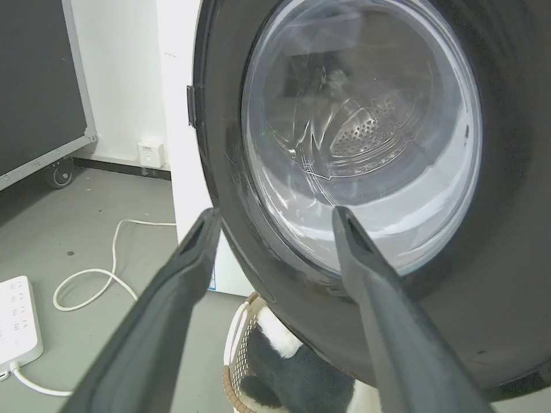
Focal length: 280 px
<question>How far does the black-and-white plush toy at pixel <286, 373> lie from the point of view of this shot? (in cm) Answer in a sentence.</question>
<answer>The black-and-white plush toy at pixel <286, 373> is at a depth of 47.0 cm.</answer>
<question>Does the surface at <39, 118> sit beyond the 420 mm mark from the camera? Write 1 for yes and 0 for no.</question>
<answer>1</answer>
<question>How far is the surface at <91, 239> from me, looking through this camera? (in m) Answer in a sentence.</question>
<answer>The range from the camera to the surface at <91, 239> is 0.868 m.</answer>
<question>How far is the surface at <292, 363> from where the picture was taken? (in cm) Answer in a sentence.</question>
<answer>Relative to the camera, the surface at <292, 363> sits at a depth of 47.0 cm.</answer>
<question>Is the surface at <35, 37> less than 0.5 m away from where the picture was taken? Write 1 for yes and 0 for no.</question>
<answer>0</answer>
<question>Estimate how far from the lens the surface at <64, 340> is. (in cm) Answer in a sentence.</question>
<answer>Looking through the camera, the surface at <64, 340> is about 59.3 cm away.</answer>
